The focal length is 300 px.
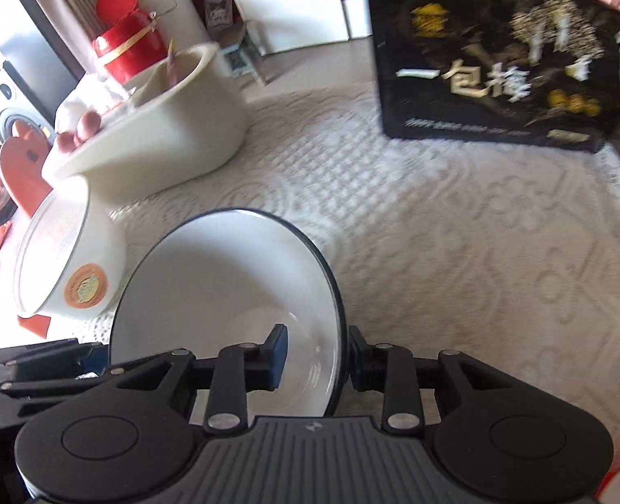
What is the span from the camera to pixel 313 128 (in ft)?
0.94

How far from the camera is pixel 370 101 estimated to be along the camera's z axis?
289 millimetres

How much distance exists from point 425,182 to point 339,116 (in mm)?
120

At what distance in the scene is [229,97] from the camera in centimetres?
25.5

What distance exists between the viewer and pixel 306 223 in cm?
23.5

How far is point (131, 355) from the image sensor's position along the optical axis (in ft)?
0.45

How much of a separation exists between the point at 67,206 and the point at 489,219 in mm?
391

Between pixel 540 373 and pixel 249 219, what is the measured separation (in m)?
0.20

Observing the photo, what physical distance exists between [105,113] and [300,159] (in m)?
0.20

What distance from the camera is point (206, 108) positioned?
233 millimetres

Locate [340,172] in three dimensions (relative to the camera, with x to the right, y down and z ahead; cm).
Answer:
(2.6, -6.7, 25.1)

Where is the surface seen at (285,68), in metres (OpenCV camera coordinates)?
(-0.106, -0.797, 1.150)

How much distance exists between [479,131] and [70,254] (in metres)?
0.35

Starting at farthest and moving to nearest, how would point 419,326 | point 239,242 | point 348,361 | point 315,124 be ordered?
point 315,124 → point 419,326 → point 239,242 → point 348,361

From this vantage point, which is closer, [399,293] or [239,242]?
[239,242]

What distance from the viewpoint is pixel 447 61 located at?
0.18 metres

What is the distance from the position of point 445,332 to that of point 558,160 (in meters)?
0.20

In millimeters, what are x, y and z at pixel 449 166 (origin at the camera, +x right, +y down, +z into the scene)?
(116, -72, 229)

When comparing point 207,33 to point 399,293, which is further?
point 207,33

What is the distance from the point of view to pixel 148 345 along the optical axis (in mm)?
147

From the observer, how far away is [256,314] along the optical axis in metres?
0.16

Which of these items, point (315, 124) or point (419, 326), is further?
point (315, 124)

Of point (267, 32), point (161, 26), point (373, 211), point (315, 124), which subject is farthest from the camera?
point (267, 32)
